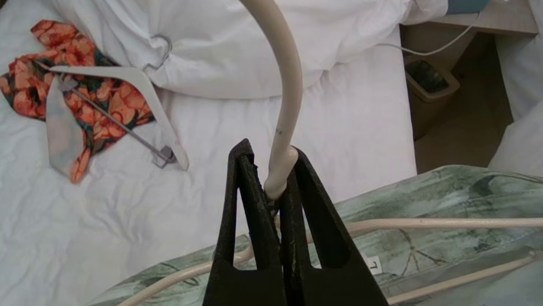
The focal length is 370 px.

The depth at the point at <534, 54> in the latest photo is 1.29 metres.
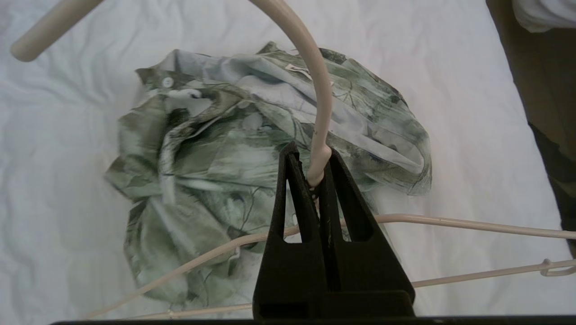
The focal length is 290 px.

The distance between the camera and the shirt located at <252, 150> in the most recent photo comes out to 0.30 metres.
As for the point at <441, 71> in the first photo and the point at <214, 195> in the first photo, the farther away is the point at <441, 71> in the first photo.
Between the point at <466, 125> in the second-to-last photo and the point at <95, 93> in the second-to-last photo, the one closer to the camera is the point at <95, 93> in the second-to-last photo.
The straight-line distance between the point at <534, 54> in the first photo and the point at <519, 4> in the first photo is 0.20 metres.
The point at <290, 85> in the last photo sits 0.31 metres from the camera.
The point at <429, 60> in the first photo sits 1.46 metres from the camera.
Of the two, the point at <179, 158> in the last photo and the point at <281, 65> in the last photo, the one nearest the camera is the point at <179, 158> in the last photo.
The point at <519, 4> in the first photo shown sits 1.36 metres from the camera.
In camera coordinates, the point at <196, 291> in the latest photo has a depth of 0.31 metres.
